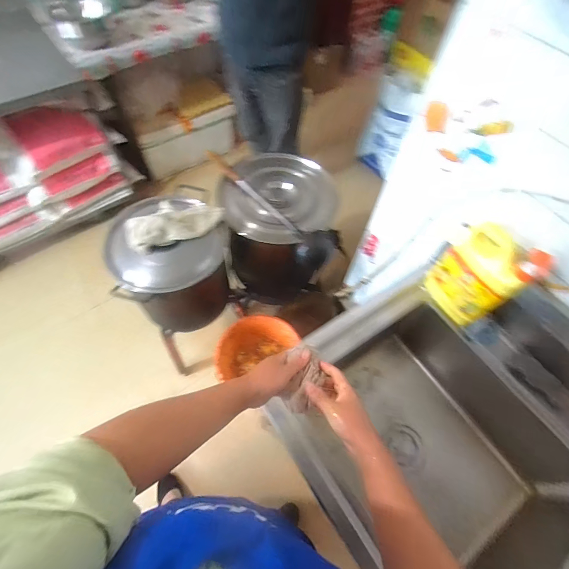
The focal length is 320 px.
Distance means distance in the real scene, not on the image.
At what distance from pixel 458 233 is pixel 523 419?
513mm

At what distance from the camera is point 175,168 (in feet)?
6.415

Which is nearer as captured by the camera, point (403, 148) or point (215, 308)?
point (403, 148)

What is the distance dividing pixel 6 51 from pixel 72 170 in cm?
48.5

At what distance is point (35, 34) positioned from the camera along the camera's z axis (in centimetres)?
138.2

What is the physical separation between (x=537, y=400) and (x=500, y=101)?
1.998ft

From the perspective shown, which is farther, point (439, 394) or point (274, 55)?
point (274, 55)

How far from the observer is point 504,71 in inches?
21.28

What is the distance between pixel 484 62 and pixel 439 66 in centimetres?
10.1

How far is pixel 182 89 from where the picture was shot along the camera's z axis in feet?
5.906

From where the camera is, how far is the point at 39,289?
178.7 cm

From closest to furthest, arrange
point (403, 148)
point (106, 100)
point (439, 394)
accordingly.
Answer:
point (403, 148), point (439, 394), point (106, 100)

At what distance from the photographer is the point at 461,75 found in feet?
1.956

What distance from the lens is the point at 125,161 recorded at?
1.717m

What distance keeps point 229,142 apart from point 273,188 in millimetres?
1156

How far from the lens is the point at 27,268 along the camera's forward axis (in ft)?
5.573

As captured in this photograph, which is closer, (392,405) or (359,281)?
(392,405)

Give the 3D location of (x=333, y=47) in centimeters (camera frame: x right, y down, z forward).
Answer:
(31.2, -152.2, 207.8)

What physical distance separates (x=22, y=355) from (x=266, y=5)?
7.013 feet

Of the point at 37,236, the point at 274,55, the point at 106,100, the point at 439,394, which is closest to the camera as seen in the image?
the point at 439,394

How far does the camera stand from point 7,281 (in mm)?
1679

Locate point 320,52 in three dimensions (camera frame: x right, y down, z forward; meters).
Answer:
(0.230, -1.476, 2.058)

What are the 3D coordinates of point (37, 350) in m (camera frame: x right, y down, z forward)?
(-1.467, 0.389, 1.916)
